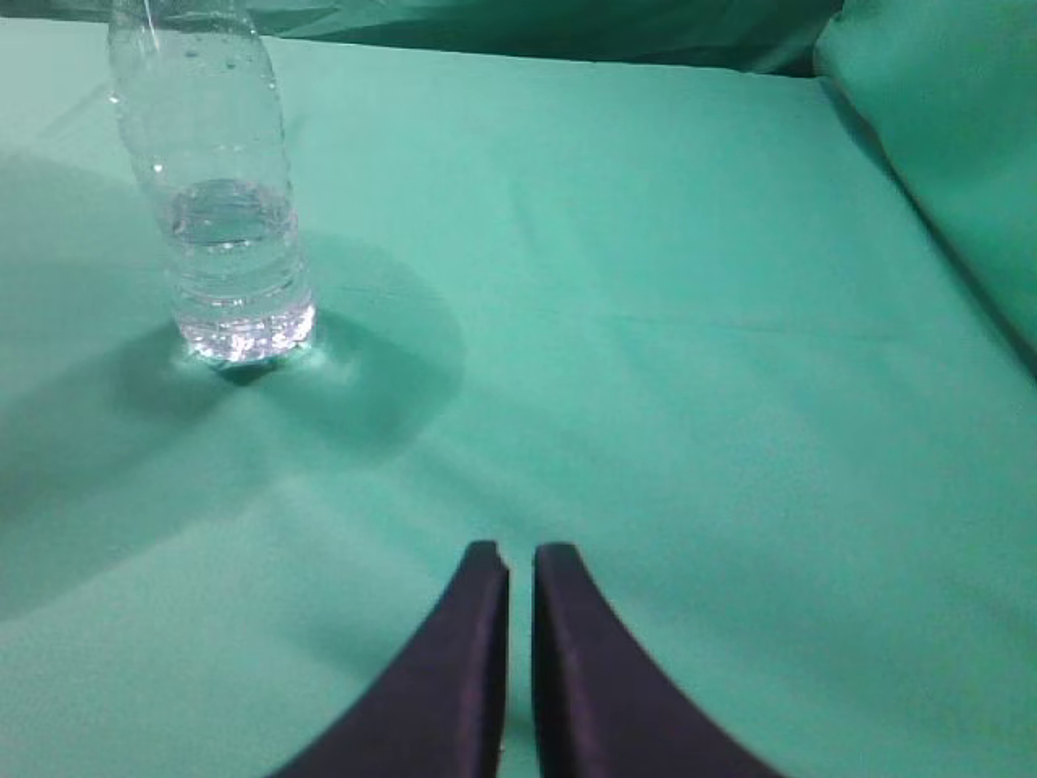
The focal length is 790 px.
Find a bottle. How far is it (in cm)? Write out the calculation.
Location: (216, 195)
Edges: (144, 190), (289, 166)
Span in pixels = √((289 − 144)² + (190 − 166)²) = 147 px
Real span ≈ 5.3 cm
Distance = focal length × real span / span in pixels = 790 × 5.3 / 147 = 28.5 cm
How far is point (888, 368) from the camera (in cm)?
35.6
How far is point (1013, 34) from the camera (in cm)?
37.6
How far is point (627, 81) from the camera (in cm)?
61.1
